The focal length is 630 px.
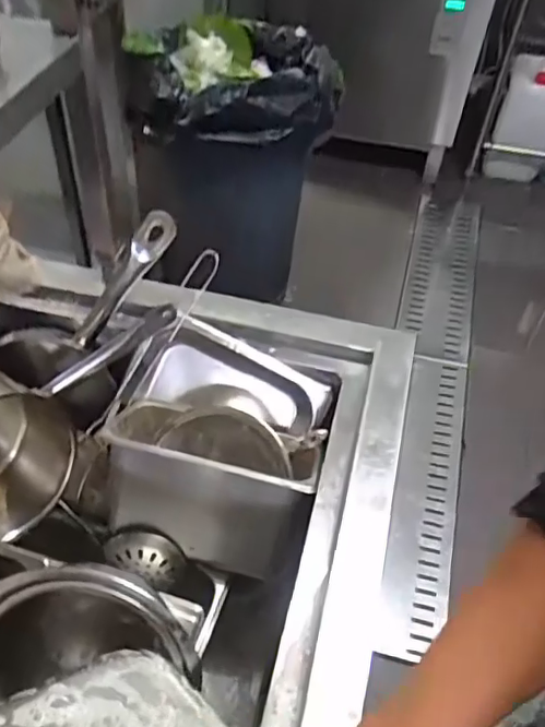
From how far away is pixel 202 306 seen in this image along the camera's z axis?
2.752 feet

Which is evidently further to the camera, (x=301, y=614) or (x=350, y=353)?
(x=350, y=353)

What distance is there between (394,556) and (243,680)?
823 mm

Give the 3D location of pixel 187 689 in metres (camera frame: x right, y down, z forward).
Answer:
(-0.067, 0.261, 0.462)

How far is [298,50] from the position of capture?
1747mm

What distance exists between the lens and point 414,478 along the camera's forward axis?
5.699 feet

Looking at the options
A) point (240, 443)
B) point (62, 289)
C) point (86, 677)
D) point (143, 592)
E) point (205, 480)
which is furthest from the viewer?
point (62, 289)

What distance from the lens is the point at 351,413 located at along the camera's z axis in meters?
0.827

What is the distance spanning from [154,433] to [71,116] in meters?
0.390

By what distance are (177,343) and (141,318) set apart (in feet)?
0.258

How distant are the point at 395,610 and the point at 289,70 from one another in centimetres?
135.7

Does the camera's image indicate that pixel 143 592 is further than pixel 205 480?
No

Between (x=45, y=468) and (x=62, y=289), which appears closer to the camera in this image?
(x=45, y=468)

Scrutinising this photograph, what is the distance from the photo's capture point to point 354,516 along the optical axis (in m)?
1.566

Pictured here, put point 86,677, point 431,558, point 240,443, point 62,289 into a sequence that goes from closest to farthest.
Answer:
point 86,677 → point 240,443 → point 62,289 → point 431,558

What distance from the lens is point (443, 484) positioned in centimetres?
177.0

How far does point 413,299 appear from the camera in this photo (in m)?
2.399

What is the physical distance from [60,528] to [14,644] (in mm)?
201

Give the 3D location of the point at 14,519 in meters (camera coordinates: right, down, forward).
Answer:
(-0.342, 0.208, 0.797)

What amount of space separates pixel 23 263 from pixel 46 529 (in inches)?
14.62

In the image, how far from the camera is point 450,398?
2056 mm

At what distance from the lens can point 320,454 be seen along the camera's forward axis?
2.739ft

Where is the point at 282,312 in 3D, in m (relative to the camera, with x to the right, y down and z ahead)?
(0.012, -0.060, 0.868)
